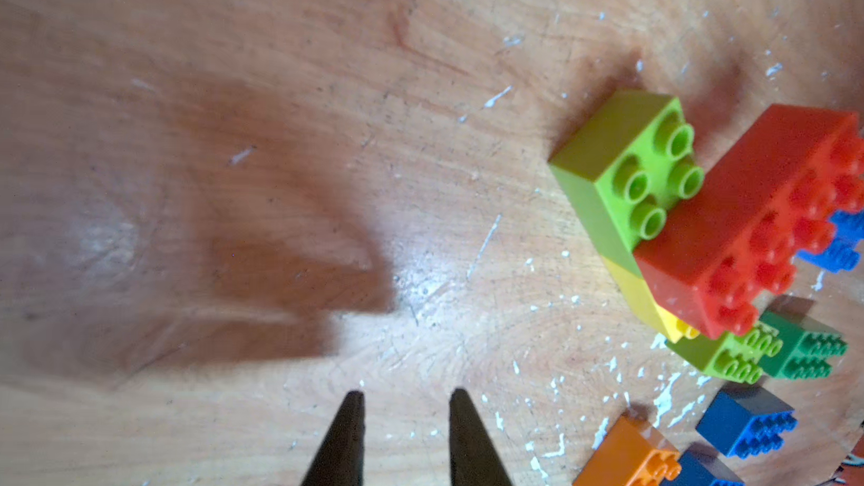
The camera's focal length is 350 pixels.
Which half of the photo, left or right, would you crop off to keep the blue two-by-four plastic brick near (746, 419)? Answer in JSON. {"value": "left"}
To line up the gripper with the blue two-by-four plastic brick near (746, 419), which way, left or right, should the gripper be moved in the camera's view? Answer in JSON. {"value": "right"}
Ranked by vertical place in the image, with rank 1 nearest the top edge, which of the lime-green studded plastic brick near (627, 171) or the lime brick near (725, 357) has the lower-numbered rank? Answer in JSON. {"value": "the lime-green studded plastic brick"}
Looking at a transparency of this image from its reverse side, is the lime brick near (725, 357) to the right or left? Answer in JSON. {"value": "left"}
With pixel rows counted downward from the top edge, which has the smaller row number, the blue two-by-four plastic brick near (746, 419) or the lime-green studded plastic brick near (627, 171)? Answer in JSON. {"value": "the lime-green studded plastic brick"}
